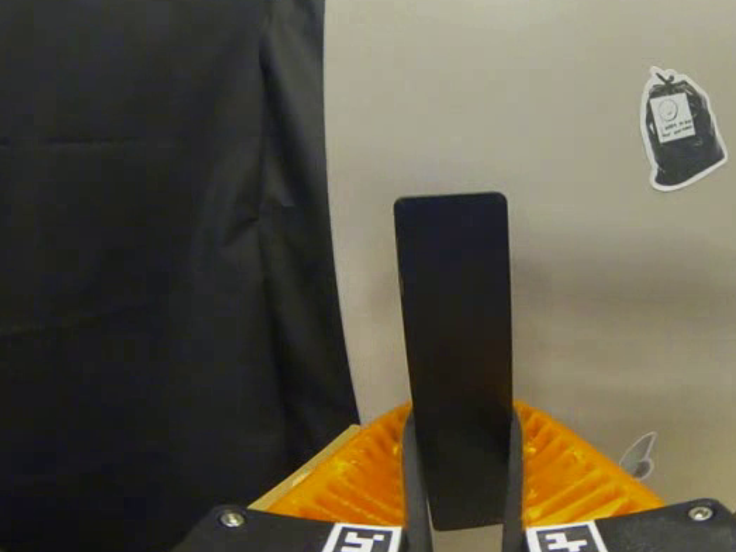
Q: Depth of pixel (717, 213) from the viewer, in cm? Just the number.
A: 15.3
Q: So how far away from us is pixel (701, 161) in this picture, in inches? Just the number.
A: 5.9
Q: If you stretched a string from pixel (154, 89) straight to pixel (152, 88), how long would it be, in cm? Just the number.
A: 0.6
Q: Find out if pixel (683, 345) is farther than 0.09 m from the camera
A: yes
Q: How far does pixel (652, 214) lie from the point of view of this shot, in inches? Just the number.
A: 6.3
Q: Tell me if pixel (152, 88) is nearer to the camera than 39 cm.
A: no
